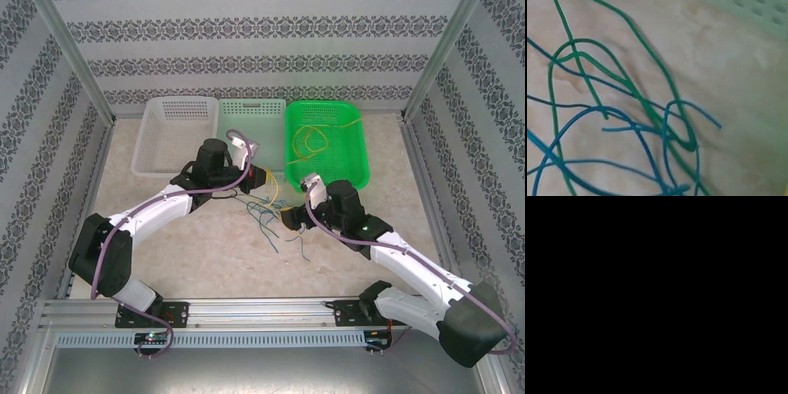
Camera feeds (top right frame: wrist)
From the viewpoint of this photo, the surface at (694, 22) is 305 millimetres away.
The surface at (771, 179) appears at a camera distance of 251 millimetres.
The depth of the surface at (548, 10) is 328 millimetres.
